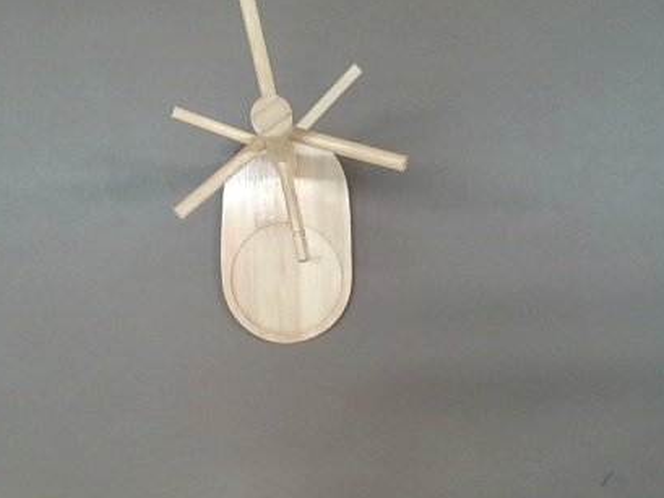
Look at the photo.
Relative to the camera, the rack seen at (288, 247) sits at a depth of 66.6 centimeters.
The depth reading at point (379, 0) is 67.2 centimeters.
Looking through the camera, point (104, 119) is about 66.2 centimeters away.
